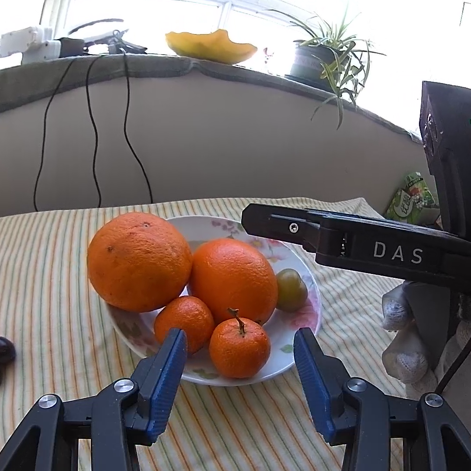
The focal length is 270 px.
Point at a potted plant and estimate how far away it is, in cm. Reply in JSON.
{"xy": [329, 61], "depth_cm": 40.6}
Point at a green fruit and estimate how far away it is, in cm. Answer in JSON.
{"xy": [292, 292], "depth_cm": 21.0}
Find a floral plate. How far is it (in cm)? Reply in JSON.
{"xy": [135, 328], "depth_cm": 17.2}
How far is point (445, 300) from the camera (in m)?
0.115
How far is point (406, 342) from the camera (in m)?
0.135
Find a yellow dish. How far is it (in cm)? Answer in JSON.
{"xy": [215, 46], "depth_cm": 34.3}
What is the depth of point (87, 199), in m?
0.428
